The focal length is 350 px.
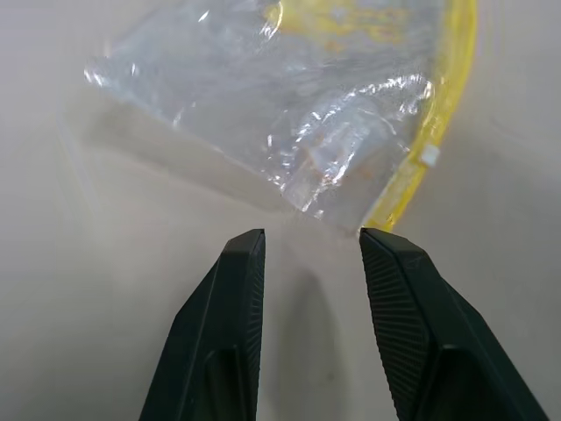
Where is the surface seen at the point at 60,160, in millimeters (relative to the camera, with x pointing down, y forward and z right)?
(-23, 150, -96)

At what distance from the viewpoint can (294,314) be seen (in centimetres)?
11.7

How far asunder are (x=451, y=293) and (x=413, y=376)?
0.02m

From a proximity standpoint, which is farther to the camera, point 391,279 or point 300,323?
point 300,323

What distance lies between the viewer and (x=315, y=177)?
0.480ft

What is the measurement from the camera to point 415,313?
0.07 meters

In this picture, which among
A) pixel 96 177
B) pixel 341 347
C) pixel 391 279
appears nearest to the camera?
pixel 391 279

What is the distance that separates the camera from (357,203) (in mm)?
141

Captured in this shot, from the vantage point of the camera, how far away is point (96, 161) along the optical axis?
0.15 m

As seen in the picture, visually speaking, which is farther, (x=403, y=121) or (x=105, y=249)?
(x=403, y=121)

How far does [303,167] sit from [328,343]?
0.236 feet

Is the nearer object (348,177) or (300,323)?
(300,323)

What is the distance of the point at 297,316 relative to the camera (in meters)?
0.12

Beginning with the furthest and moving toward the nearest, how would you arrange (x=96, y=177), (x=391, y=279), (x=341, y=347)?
(x=96, y=177)
(x=341, y=347)
(x=391, y=279)

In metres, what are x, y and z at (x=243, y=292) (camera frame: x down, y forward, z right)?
(0.016, 0.069, -0.008)

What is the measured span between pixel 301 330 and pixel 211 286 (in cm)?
5.2

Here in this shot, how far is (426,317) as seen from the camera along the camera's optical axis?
0.206 ft

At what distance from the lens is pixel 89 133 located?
15.8 centimetres

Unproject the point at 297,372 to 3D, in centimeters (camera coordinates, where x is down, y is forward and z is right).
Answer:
(5.0, 10.8, 0.5)

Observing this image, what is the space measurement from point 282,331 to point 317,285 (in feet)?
0.07

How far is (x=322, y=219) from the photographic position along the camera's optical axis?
138 millimetres

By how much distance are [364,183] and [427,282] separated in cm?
8.1

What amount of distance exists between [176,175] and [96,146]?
0.04 meters
